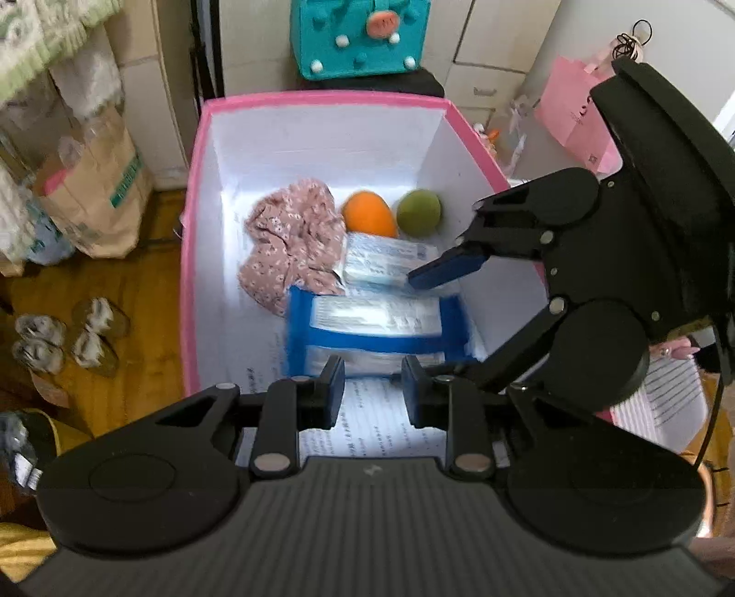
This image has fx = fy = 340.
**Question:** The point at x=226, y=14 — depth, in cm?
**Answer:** About 56cm from the camera.

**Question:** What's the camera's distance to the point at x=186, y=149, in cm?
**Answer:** Its depth is about 99cm.

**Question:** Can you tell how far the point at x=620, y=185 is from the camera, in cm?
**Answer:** Looks like 12cm.

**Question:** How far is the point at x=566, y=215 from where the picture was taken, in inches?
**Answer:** Roughly 6in from the viewpoint.

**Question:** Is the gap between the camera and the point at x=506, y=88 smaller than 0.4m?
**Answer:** no

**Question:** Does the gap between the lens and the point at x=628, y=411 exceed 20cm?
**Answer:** yes

